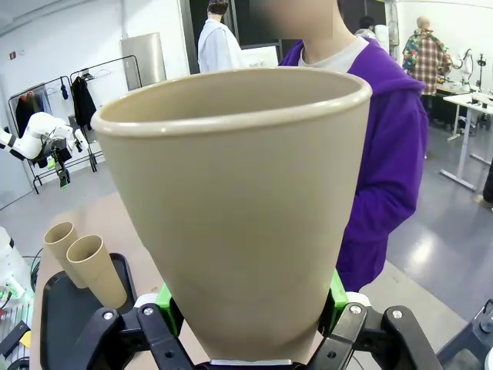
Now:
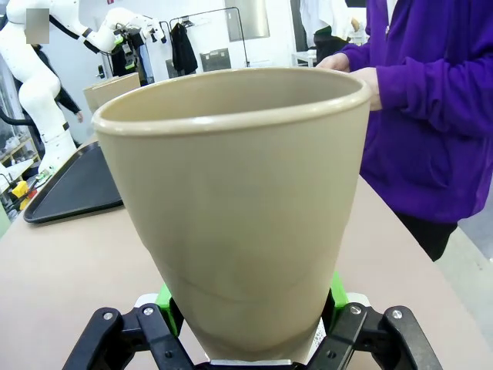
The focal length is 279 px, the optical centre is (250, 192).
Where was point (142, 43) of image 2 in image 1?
[70, 156]
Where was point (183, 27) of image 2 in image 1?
[83, 80]
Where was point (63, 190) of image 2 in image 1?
[62, 338]
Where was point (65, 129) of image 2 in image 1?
[12, 246]
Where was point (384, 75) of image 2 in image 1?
hidden
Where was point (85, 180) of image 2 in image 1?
[78, 327]
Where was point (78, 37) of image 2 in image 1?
[4, 146]
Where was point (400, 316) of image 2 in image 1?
on the gripper
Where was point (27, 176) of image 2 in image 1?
out of view
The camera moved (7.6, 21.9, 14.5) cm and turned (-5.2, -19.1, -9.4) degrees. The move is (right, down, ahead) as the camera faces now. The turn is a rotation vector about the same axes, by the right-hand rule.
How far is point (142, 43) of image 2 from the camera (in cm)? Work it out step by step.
Same point in image 1: (70, 156)
Lens distortion: too large to triangulate
Depth by eye ≈ 79.2 cm
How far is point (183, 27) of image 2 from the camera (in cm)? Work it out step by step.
Same point in image 1: (83, 80)
Lens distortion: too large to triangulate
Depth by eye ≈ 332.5 cm
